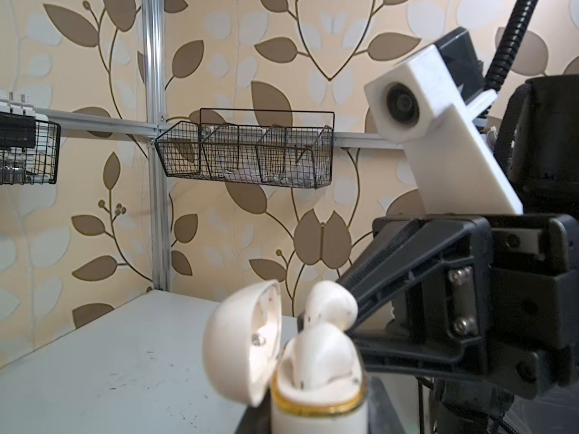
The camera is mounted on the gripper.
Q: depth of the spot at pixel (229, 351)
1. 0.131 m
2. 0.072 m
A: 2
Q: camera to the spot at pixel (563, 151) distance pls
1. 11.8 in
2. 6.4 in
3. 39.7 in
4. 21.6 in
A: 2
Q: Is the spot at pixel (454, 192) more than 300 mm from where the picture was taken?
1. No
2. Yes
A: 1
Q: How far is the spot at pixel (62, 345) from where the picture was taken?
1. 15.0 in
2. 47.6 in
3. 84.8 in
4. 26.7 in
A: 4
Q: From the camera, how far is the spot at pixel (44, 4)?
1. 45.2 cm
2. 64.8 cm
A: 2
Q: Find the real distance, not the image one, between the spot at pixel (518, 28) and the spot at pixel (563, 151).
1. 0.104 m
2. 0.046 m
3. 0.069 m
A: 3
